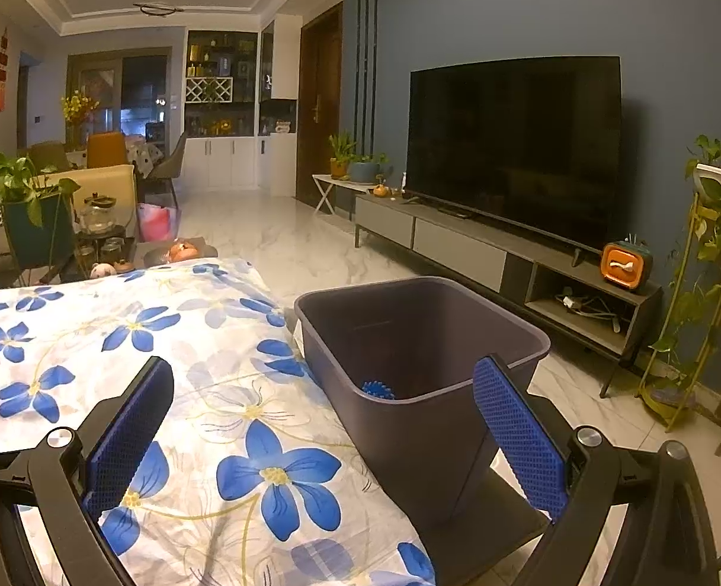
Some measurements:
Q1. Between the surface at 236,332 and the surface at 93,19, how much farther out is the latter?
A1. approx. 2.34 m

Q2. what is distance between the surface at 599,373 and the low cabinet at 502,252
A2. approx. 0.68 m

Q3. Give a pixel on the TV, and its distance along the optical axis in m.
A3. 513,139, 1.56 m

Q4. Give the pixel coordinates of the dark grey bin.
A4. 419,346

